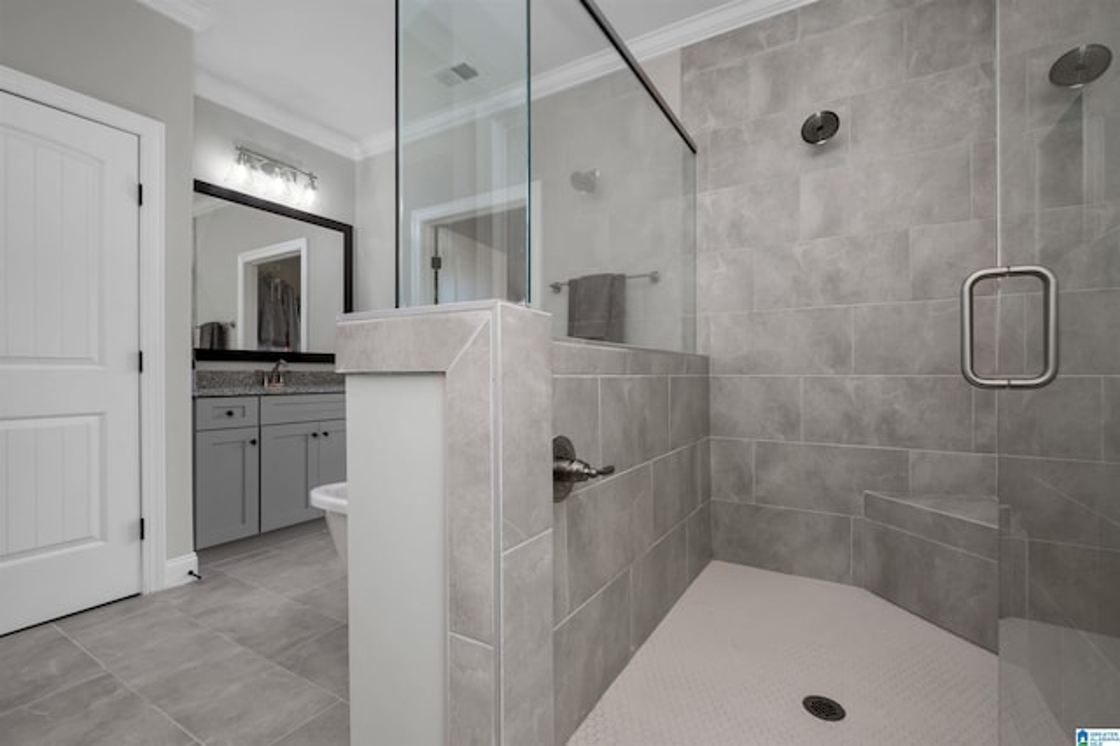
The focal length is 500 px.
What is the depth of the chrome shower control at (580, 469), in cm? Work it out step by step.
Opposite edges: (558, 435), (558, 502)
True span ≈ 14.8 cm
Span in the image = 502 − 435 = 67 px
Depth = focal length × true span ÷ span in the image = 500 × 14.8 ÷ 67 = 110.4 cm
